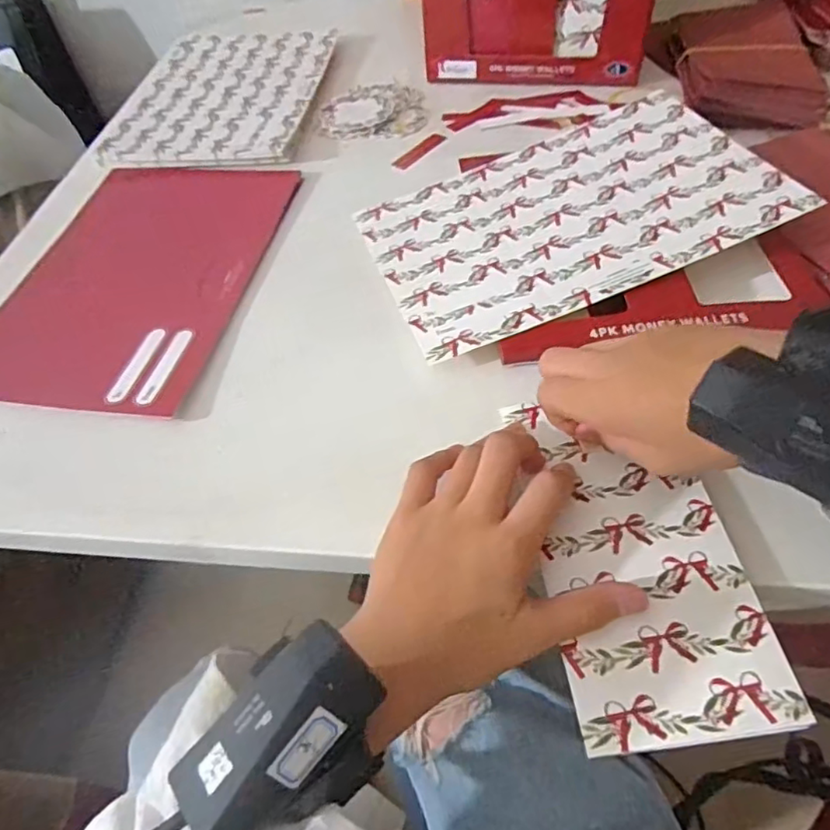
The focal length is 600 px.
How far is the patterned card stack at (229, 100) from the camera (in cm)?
58.7
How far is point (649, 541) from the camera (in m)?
0.28
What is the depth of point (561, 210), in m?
0.41
